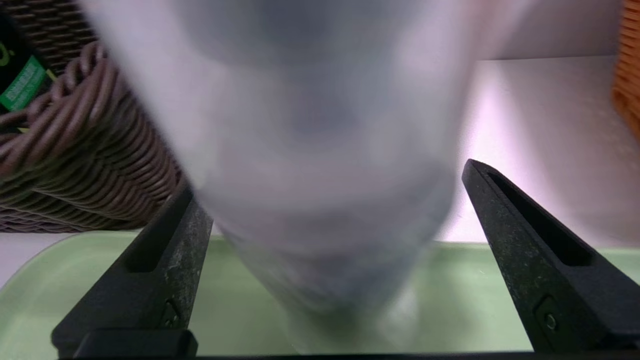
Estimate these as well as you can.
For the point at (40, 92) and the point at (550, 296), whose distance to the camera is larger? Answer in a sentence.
Between the point at (40, 92) and the point at (550, 296), the object deeper in the scene is the point at (40, 92).

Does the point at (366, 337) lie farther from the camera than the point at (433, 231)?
no

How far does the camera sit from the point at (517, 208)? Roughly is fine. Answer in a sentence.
From the lens, the point at (517, 208) is about 9 centimetres away.

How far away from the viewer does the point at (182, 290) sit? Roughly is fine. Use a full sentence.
The distance from the camera to the point at (182, 290) comes out to 8 centimetres.

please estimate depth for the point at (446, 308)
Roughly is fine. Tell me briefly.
The point at (446, 308) is at a depth of 14 centimetres.

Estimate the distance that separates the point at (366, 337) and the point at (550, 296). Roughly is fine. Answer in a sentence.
Measured point to point, the point at (366, 337) and the point at (550, 296) are 7 centimetres apart.

